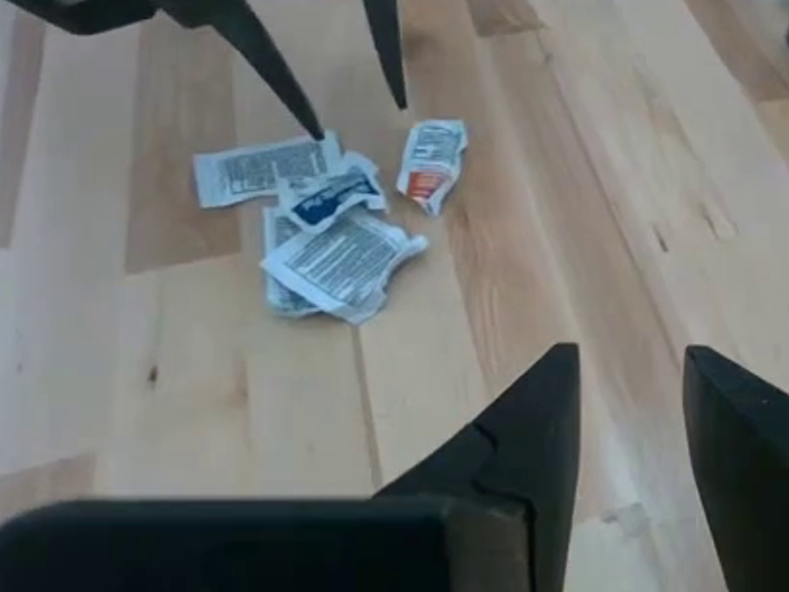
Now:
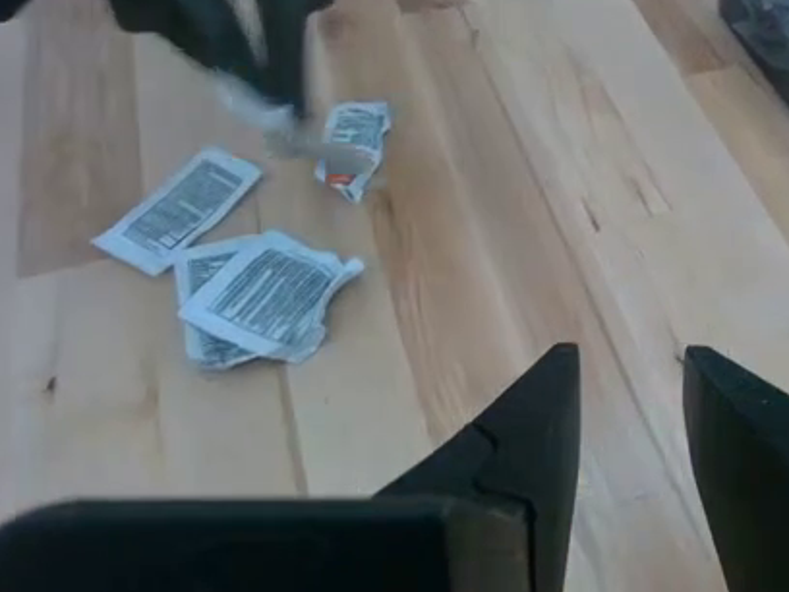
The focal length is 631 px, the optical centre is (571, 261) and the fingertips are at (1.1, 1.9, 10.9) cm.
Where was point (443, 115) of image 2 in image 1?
[518, 134]
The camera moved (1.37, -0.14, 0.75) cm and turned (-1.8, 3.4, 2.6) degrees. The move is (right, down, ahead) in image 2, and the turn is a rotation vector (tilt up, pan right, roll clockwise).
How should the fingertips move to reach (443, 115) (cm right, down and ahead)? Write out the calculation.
Same point in image 1: (518, 134)
Lens distortion: small
Corrected for the turn = (518, 134) rotated by (1.8, -3.4, -2.6) degrees = (473, 116)
Disparity in x = 473 - 443 = 30 px
Pixels from centre = 473 - 571 = -98 px
Depth = (focal length × move right - pixels from centre × move ahead) / disparity = (631 × 1.37 - (-98) × 0.75) / 30 = (864.47 - (-73.5)) / 30 = 937.97 / 30 = 31.3 cm
Right of the camera = (x - centre x) × depth / focal length = (443 - 571) × 31.3 / 631 = -6.3 cm
Down from the camera = (y - centre y) × depth / focal length = (115 - 261) × 31.3 / 631 = -7.2 cm
Offset = (right, down, depth) - fingertips = (-6.3, -7.2, 31.3) - (1.1, 1.9, 10.9) = (-7.4, -9.1, 20.4) cm
Would the fingertips close on that exact spot? no
